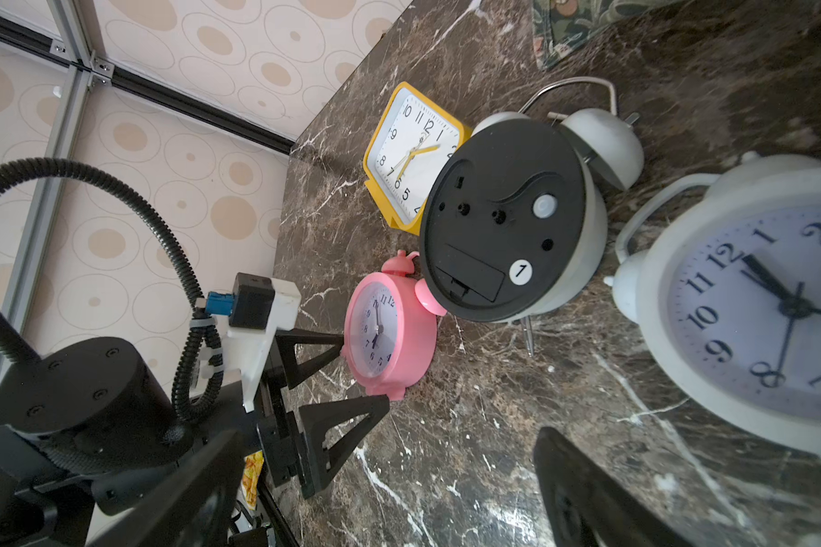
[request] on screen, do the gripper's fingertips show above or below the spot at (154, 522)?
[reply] Above.
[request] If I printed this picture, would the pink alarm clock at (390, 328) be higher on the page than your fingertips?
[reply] Yes.
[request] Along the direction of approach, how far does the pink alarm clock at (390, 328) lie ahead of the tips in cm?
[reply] About 18.0 centimetres.
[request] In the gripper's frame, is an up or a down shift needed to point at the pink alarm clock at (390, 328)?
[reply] Down.
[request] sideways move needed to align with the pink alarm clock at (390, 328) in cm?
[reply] Right 0.1 centimetres.
